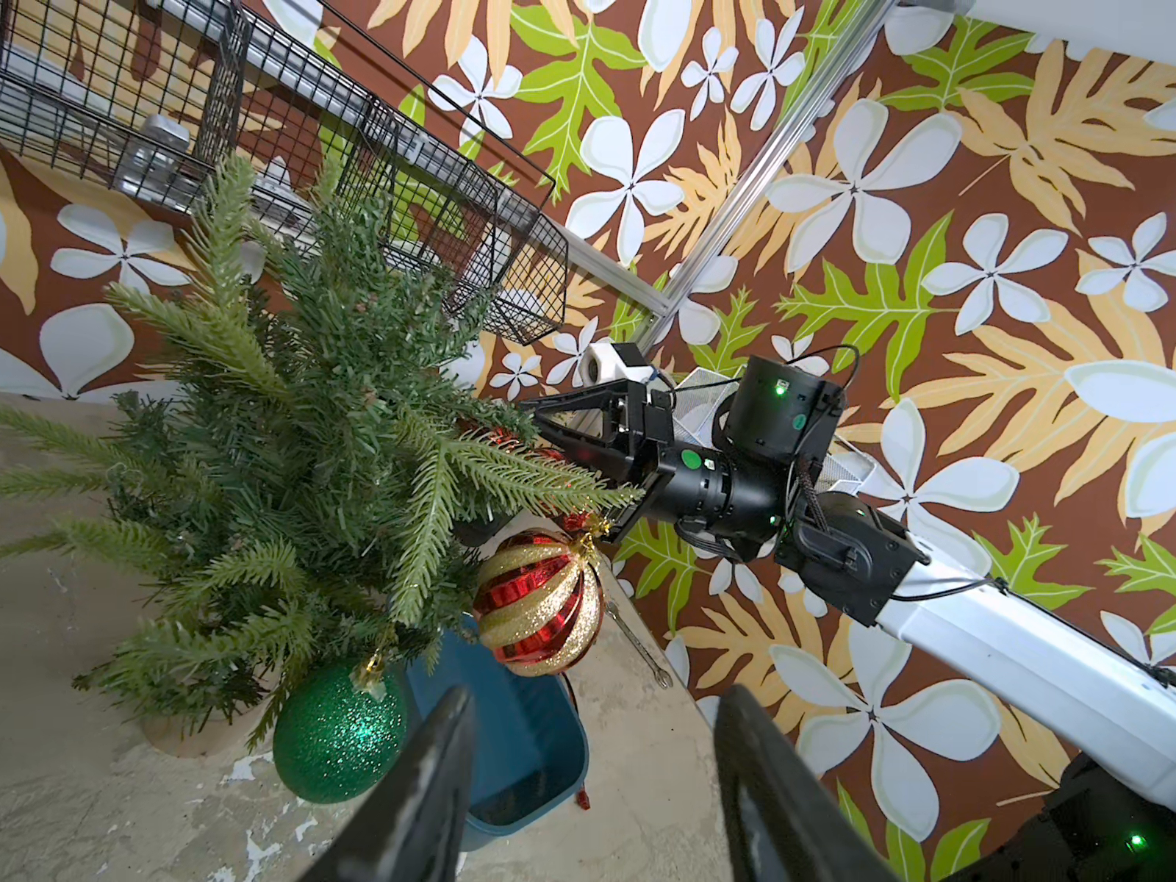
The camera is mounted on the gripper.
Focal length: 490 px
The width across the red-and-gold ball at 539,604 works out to 67 mm.
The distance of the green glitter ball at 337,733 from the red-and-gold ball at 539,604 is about 100 mm.
